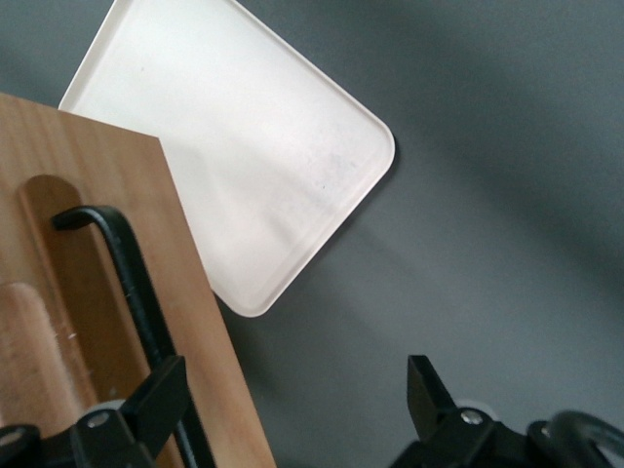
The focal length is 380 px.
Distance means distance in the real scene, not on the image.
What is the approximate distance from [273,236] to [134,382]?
26.0cm

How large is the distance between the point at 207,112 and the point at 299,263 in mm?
205

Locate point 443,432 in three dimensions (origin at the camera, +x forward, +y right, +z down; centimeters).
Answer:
(9.1, 3.1, 4.8)

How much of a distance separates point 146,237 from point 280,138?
8.82 inches

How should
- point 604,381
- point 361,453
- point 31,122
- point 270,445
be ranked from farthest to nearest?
point 270,445 → point 361,453 → point 604,381 → point 31,122

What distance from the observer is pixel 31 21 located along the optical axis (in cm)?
49.3

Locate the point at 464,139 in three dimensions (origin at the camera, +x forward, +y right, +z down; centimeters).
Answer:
(36.2, 14.3, -9.1)

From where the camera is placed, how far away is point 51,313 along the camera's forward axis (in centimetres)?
15.6

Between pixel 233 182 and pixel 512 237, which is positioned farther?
pixel 233 182

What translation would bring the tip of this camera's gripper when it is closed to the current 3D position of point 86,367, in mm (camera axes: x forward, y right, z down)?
(6, -90, 4)

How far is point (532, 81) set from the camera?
0.340m

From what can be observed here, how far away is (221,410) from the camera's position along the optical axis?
233 millimetres

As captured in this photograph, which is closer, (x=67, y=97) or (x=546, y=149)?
(x=546, y=149)

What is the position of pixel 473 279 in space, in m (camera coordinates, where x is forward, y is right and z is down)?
(0.375, 0.157, 0.045)

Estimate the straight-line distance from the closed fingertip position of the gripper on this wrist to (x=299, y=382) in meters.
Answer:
0.312

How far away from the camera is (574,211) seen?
343 millimetres

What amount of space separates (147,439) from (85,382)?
6.7 cm

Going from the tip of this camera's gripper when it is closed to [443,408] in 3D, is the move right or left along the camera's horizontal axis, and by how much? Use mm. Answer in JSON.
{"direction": "right", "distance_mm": 45}

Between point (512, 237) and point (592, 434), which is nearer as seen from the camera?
point (592, 434)

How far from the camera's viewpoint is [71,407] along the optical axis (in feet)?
0.502

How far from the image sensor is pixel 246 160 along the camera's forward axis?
16.81 inches

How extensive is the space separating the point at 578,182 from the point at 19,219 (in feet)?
1.343

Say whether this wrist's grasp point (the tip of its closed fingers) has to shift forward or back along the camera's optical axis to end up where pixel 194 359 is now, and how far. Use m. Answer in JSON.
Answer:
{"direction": "forward", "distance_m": 0.071}

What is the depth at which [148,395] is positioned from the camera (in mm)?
113

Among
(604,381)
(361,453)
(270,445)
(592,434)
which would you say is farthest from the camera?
(270,445)

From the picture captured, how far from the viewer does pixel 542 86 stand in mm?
338

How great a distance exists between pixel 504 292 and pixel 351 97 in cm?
24.8
